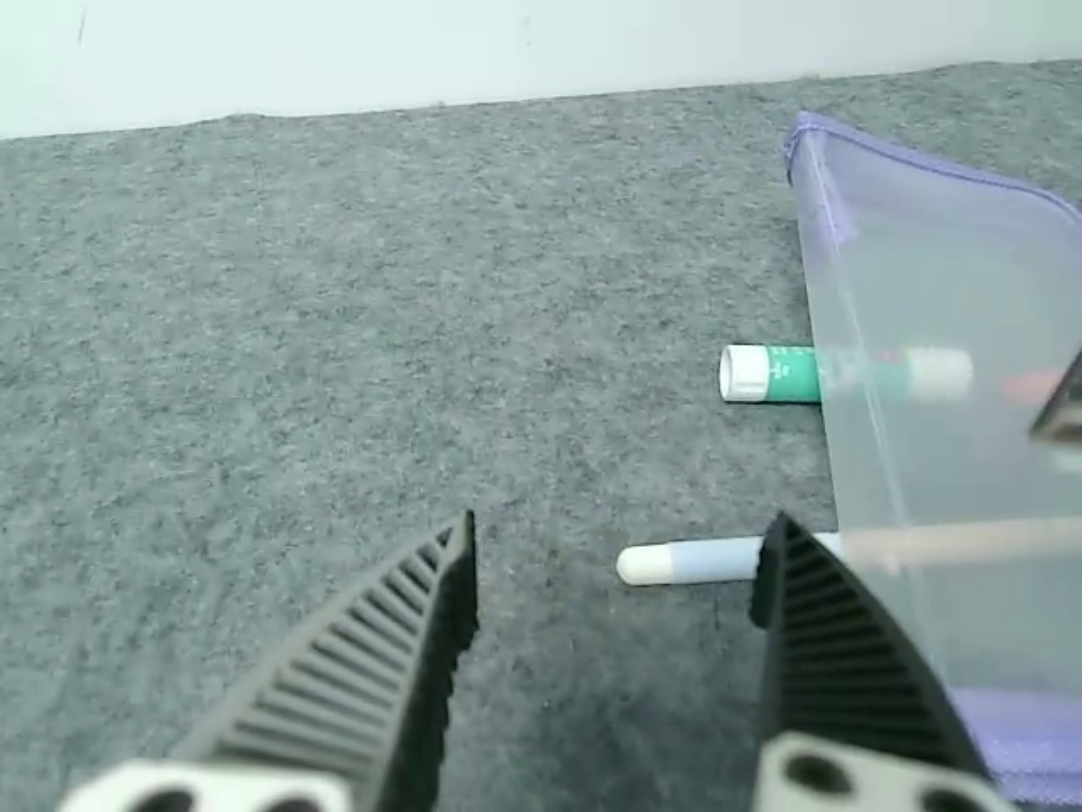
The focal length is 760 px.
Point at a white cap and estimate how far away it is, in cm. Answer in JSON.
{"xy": [746, 364], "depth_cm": 26.4}
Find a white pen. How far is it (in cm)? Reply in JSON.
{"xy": [712, 559], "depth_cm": 22.2}
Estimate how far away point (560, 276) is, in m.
0.324
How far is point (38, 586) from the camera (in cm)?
22.8
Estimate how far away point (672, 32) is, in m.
0.424
